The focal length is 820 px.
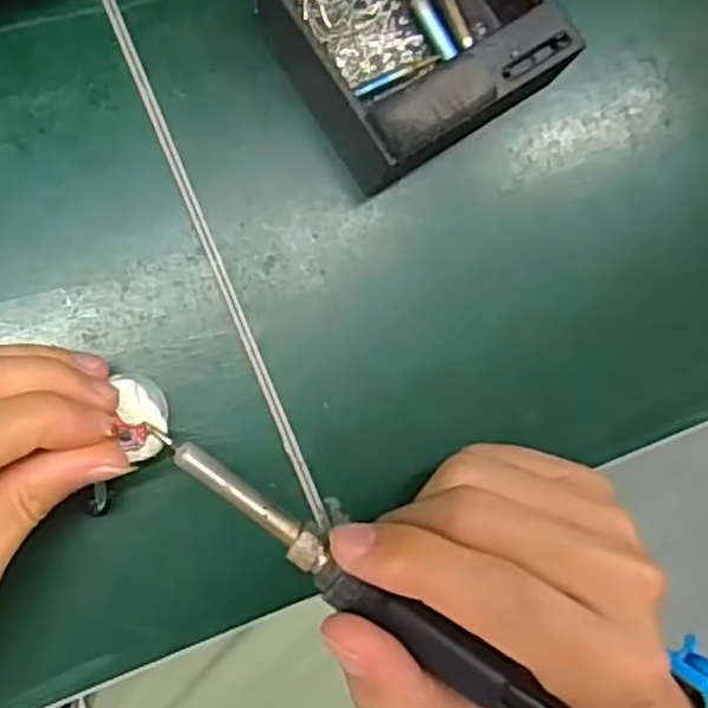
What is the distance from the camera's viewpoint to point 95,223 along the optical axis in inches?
10.73

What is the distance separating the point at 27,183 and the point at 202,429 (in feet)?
0.346

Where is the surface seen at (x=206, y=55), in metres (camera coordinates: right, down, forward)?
(-0.053, -0.106, 0.282)

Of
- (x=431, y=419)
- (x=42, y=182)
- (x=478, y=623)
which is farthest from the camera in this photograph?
(x=431, y=419)

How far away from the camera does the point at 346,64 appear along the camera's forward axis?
0.283 m

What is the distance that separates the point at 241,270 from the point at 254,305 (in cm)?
1.3

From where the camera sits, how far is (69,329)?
0.878 ft

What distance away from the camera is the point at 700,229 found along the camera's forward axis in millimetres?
316

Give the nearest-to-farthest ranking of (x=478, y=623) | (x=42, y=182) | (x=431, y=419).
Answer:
(x=478, y=623)
(x=42, y=182)
(x=431, y=419)

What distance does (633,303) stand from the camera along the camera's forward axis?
318 mm

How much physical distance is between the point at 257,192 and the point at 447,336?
84 mm

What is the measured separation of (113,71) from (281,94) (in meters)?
0.060

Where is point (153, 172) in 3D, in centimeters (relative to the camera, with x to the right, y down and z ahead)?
(-7.1, -6.4, 27.6)

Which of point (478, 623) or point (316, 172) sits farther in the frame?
point (316, 172)

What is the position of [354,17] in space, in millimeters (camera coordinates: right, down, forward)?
(-2, -116, 283)

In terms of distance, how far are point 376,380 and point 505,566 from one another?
0.284 feet

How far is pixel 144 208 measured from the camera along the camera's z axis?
276 mm

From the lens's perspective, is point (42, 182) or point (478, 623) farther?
point (42, 182)

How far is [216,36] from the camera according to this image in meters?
0.283

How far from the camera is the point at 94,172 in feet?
0.894

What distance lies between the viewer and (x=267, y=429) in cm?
28.1

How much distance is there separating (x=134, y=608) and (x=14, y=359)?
0.103 meters

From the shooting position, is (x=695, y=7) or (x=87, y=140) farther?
(x=695, y=7)
